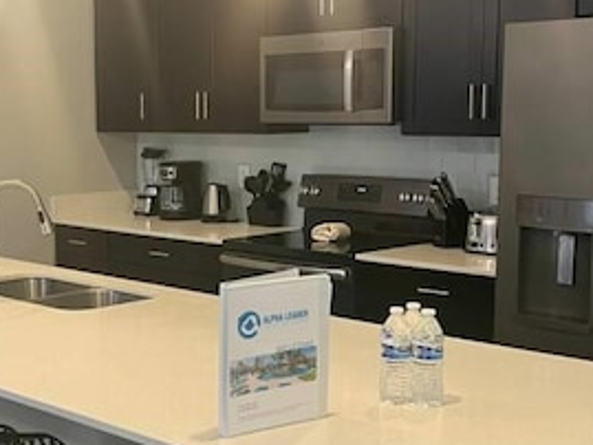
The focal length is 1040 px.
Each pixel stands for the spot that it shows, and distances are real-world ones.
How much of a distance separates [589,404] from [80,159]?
392cm

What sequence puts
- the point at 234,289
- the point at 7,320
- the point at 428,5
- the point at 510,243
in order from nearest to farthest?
the point at 234,289, the point at 7,320, the point at 510,243, the point at 428,5

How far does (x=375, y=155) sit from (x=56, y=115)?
69.5 inches

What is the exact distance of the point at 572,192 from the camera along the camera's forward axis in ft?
10.8

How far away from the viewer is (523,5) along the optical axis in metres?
3.90

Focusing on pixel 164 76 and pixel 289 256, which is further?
pixel 164 76

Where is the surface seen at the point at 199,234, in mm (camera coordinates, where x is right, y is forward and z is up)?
(-447, 4757, -55)

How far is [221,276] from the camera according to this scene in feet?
15.0

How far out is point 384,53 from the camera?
4.25 m

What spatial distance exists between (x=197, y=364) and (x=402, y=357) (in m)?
0.54

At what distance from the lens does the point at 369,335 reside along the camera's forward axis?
107 inches

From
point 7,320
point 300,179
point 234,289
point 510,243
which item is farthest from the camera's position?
point 300,179

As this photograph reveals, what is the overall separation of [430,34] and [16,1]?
2209 mm

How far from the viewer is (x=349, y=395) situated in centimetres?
213

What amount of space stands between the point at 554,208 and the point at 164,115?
246cm

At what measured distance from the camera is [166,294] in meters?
3.27

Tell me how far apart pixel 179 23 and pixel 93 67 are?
73 centimetres

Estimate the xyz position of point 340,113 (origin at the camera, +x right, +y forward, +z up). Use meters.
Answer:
(0.18, 4.39, 0.46)

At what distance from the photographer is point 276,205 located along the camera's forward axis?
5.08 metres

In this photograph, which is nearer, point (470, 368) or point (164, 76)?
point (470, 368)

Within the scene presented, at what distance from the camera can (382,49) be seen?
4.26m

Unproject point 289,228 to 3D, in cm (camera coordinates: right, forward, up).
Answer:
(-4, 504, -3)

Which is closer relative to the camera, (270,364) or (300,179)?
(270,364)
